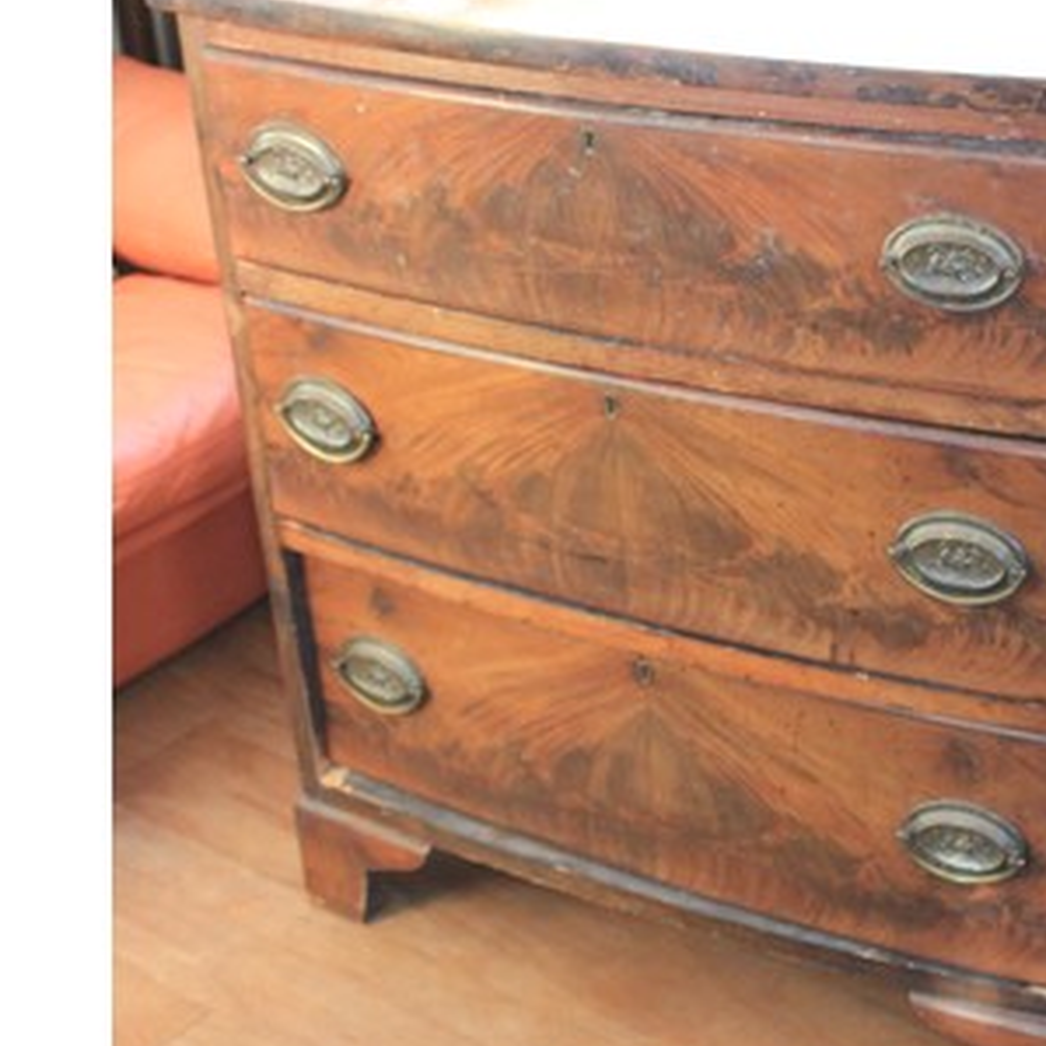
> Next: the sofa cushion at (x=169, y=407) or the drawer front at (x=666, y=232), which is closer to the camera?
The drawer front.
> What depth does the camera see the bottom drawer at (x=701, y=764) at? Give it in cm.
309 cm.
